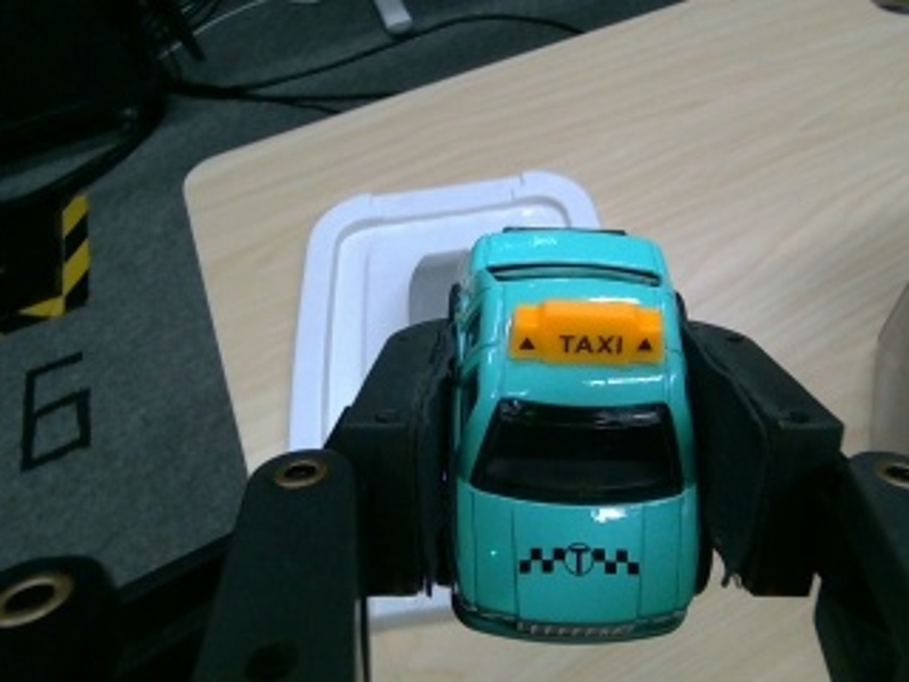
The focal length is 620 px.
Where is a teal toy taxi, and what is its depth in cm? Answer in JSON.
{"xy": [572, 427], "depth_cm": 8.7}
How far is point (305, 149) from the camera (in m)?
0.418
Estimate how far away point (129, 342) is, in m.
1.104
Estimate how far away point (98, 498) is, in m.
0.943
